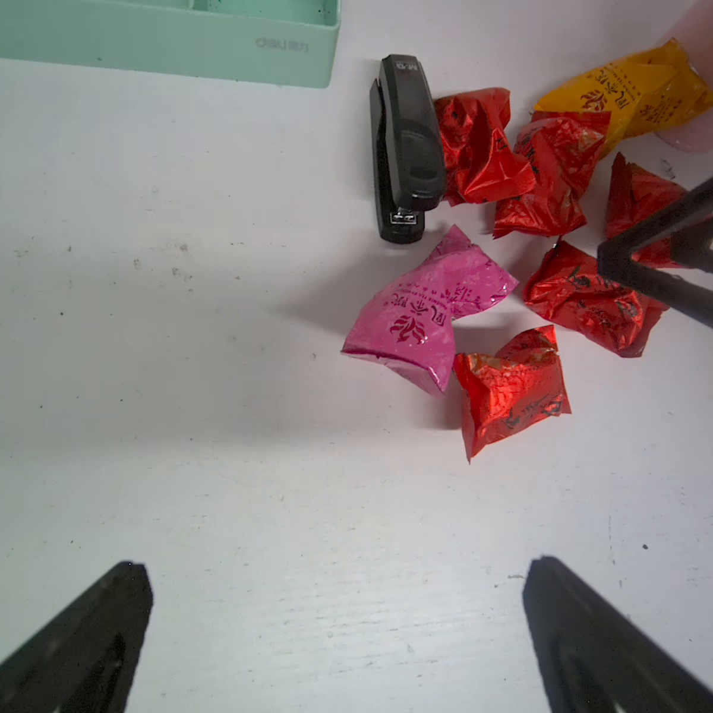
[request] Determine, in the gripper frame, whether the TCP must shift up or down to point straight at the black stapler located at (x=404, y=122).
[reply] Shift up.
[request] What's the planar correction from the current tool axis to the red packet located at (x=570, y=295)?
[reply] 142mm to the right and 5mm up.
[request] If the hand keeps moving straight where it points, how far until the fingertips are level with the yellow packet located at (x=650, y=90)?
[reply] 238mm forward.
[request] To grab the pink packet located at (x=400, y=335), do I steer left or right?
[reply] For the pink packet located at (x=400, y=335), it's right.
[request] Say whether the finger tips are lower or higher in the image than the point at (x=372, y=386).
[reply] The finger tips are lower in the image.
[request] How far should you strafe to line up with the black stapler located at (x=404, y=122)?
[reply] 36mm to the right, approximately.
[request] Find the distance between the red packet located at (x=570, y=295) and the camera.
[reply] Estimated at 247mm.
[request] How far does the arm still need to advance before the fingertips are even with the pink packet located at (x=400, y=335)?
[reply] 109mm ahead.
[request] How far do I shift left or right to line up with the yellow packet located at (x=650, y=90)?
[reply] Best guess: 199mm to the right.
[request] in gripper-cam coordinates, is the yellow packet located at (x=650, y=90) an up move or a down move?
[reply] In the picture, up.
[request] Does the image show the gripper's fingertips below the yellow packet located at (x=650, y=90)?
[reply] Yes.
